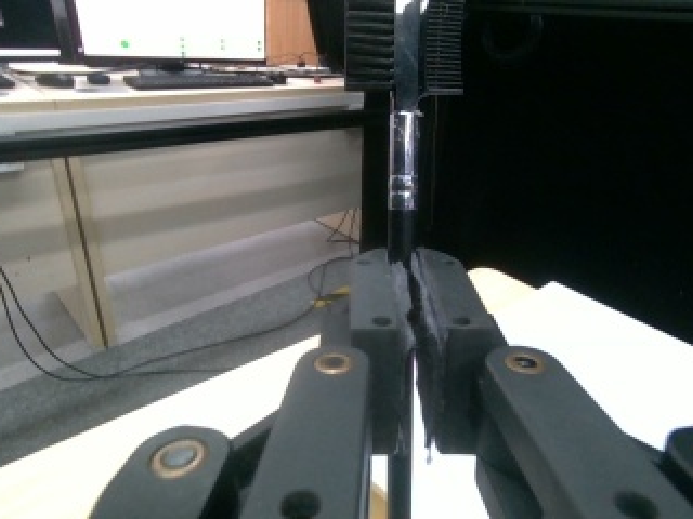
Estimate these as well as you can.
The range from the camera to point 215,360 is 1470 mm.
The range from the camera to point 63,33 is 1324 mm.
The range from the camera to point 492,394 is 68 mm.
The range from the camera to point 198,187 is 1445 mm.
